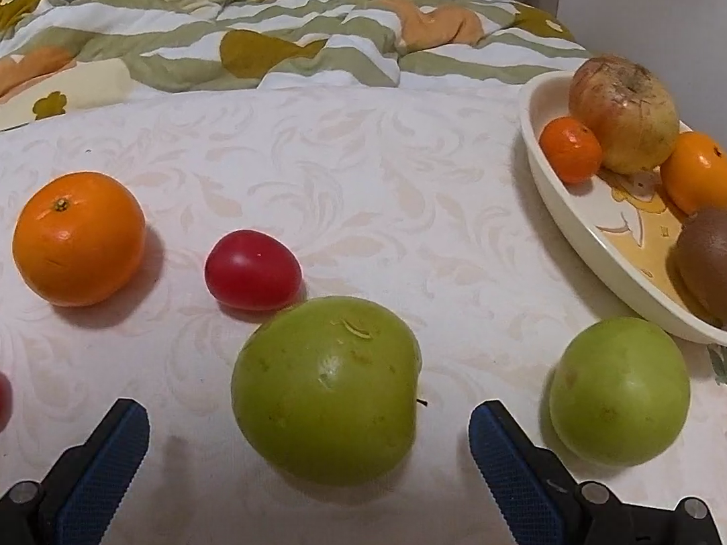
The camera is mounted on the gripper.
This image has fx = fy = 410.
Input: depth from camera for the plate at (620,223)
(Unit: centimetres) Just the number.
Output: 17.0
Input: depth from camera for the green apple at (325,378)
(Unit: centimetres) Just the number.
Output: 9.4
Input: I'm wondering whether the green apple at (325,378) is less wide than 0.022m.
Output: No
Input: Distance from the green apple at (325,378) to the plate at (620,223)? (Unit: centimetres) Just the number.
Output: 18.8
